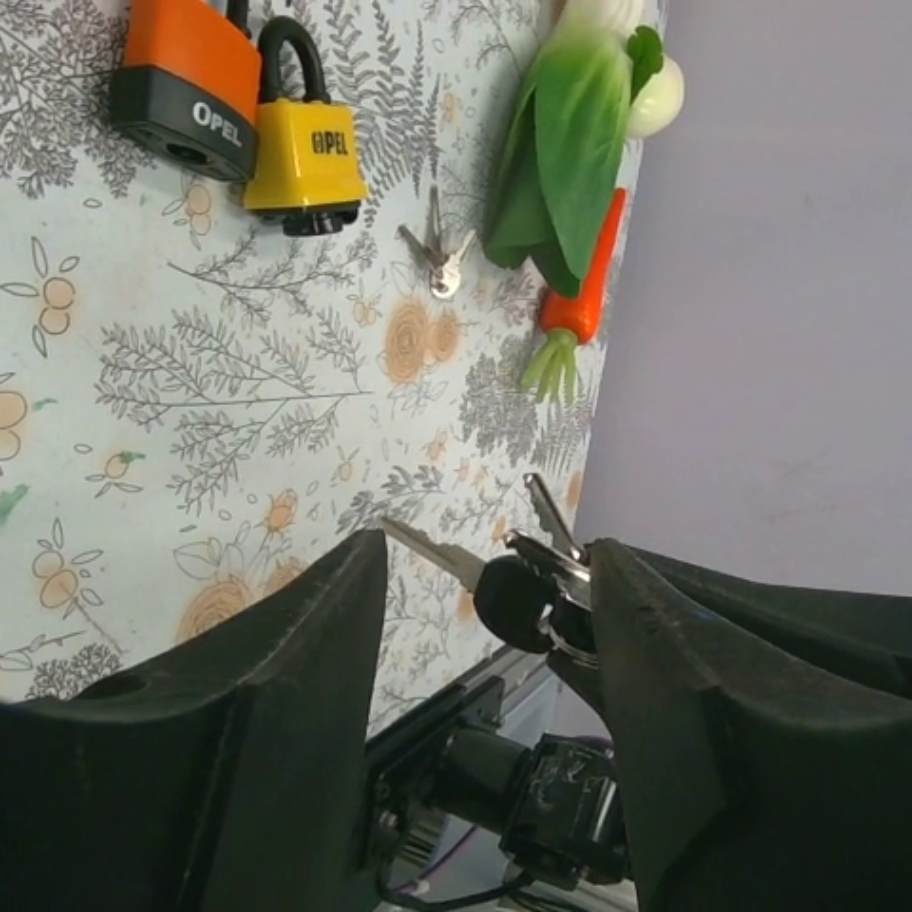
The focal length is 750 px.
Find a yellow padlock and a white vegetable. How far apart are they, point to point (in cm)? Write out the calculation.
Yellow padlock: pixel (306, 185), depth ≈ 25.5 cm
White vegetable: pixel (656, 105), depth ≈ 54.5 cm
Gap in the image plane ≈ 24.9 cm
Depth gap = 54.5 - 25.5 = 29.0 cm
Straight-line distance = √(gap in the image plane² + depth gap²) = √(24.9² + 29.0²) = 38.2 cm
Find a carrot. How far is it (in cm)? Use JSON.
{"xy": [569, 322], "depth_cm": 53.1}
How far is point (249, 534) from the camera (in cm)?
31.0
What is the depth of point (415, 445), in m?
0.42
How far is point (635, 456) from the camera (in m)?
0.75
